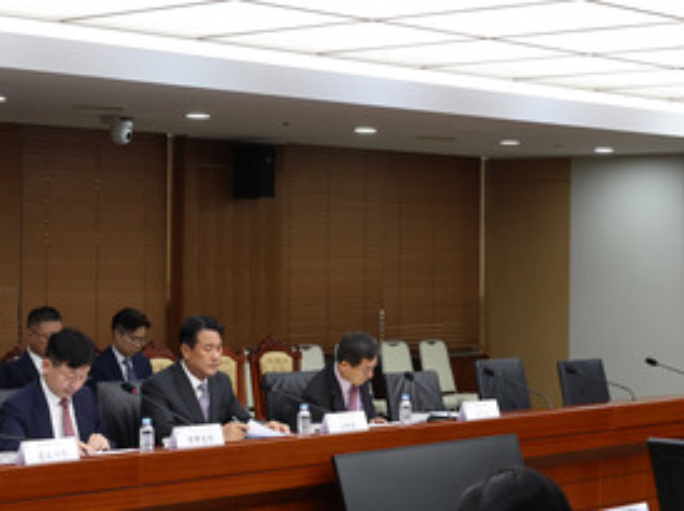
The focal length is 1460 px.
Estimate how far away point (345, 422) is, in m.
5.852
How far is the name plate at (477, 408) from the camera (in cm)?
629.7
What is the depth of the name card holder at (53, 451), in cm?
494.5
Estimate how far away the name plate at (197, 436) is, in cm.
538.3
